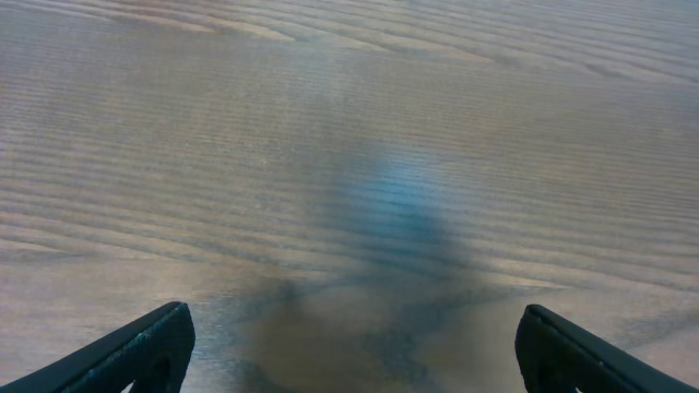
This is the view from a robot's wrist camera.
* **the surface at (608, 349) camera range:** 0.068 meters
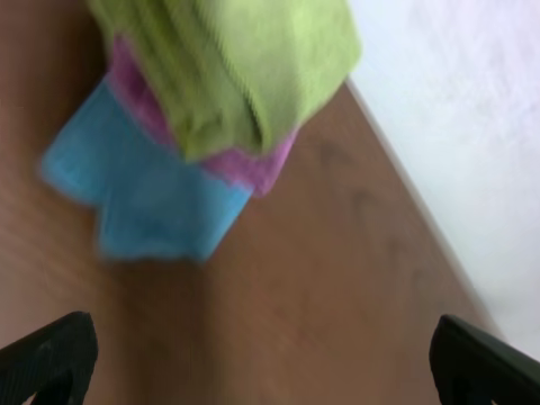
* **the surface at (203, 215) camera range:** 0.260 meters
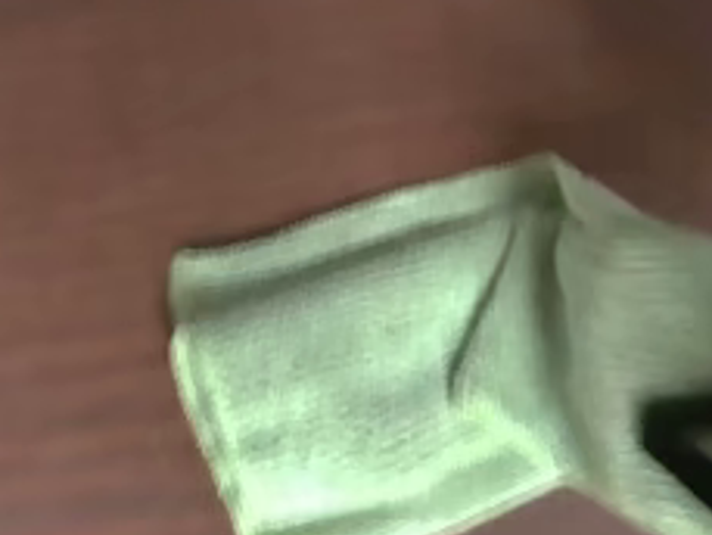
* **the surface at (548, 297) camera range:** 0.385 meters
